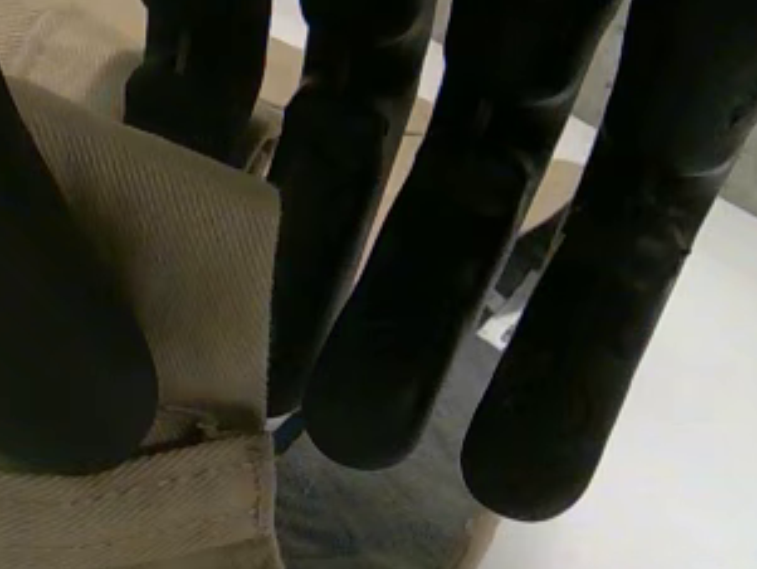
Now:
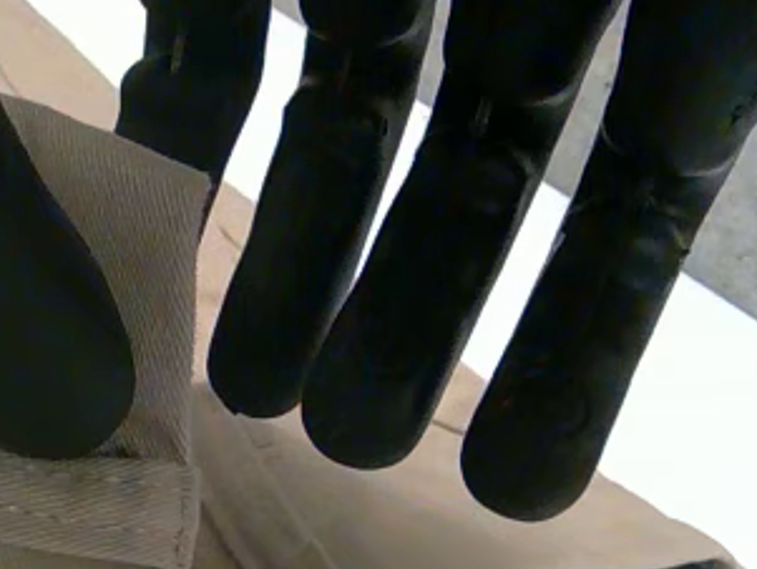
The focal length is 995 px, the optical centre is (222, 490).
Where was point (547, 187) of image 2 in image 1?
hidden
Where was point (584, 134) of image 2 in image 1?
hidden
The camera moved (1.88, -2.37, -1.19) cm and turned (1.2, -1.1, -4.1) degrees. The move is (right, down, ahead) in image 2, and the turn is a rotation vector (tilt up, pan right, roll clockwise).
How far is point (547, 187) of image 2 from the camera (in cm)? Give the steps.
In image 1: hidden, so can't triangulate
Depth by eye ~ 64.6 cm
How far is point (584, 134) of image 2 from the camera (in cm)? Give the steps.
In image 1: hidden, so can't triangulate
Depth by eye ~ 62.8 cm
